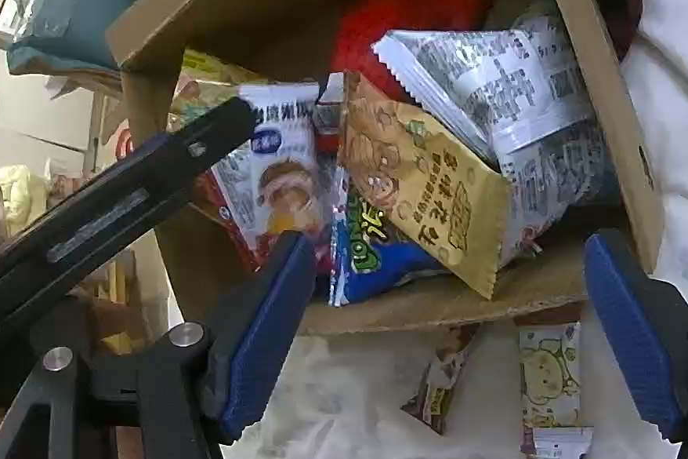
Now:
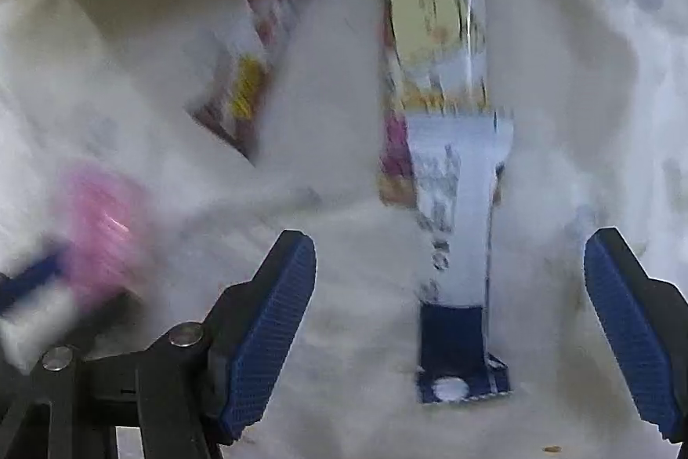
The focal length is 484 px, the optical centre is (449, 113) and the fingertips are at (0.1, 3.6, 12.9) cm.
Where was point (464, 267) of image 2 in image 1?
out of view
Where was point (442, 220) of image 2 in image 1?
out of view
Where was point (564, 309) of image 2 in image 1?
out of view
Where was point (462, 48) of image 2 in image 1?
[565, 392]
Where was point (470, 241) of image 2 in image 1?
out of view
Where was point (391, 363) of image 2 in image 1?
out of view
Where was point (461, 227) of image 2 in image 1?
out of view
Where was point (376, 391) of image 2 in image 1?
out of view
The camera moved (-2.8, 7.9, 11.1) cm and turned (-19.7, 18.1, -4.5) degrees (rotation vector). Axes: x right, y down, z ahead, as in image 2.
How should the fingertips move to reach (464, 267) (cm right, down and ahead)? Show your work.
Match in image 1: out of view, so can't triangulate
Depth by eye ≈ 13.3 cm
Right of the camera ≈ 0.4 cm
Down from the camera ≈ 4.4 cm
From the fingertips = (right, down, depth) - fingertips = (0.4, 4.4, 13.3) - (0.1, 3.6, 12.9) = (0.3, 0.8, 0.4) cm
Between the fingers? yes
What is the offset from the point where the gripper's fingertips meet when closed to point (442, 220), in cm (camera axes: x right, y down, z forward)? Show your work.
Match in image 1: out of view, so can't triangulate
Depth by eye ≈ 13.0 cm
Right of the camera = (x - centre x) · depth / focal length = (442 - 449) · 13.0 / 484 = -0.2 cm
Down from the camera = (y - centre y) · depth / focal length = (220 - 113) · 13.0 / 484 = 2.9 cm
From the fingertips = (right, down, depth) - fingertips = (-0.2, 2.9, 13.0) - (0.1, 3.6, 12.9) = (-0.3, -0.7, 0.1) cm
Between the fingers? yes
